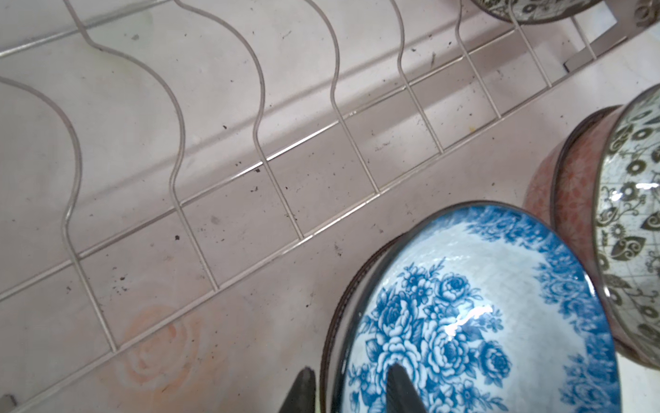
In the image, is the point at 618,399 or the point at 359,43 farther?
the point at 359,43

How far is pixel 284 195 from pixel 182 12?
0.114 m

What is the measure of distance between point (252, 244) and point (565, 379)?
15.4cm

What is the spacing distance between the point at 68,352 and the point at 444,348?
173 mm

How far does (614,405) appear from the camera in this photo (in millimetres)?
113

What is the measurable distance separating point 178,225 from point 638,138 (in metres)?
0.246

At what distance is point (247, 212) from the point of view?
0.174 meters

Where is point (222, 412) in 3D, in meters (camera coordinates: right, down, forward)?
(-0.051, 0.093, 0.157)

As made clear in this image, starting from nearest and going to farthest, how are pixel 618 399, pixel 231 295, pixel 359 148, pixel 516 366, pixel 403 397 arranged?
pixel 403 397, pixel 618 399, pixel 516 366, pixel 231 295, pixel 359 148

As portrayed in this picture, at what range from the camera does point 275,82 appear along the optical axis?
18.7 cm

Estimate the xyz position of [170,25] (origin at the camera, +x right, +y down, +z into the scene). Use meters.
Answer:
(-0.089, -0.095, 0.185)

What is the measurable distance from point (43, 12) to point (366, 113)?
0.178m

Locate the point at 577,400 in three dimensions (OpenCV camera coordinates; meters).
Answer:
(0.100, 0.073, 0.121)

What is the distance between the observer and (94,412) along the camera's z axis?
15.2 cm

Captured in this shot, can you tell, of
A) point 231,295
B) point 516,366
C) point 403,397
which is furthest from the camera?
point 231,295

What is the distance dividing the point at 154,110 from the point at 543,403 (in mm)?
229

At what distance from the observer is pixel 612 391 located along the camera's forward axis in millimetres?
114

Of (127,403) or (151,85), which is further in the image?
(151,85)

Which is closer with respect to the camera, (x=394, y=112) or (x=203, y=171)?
(x=203, y=171)

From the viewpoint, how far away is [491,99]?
0.668 ft

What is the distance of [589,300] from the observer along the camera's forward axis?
118mm

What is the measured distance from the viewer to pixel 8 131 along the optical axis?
16.7 centimetres

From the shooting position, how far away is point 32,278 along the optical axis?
15.5cm
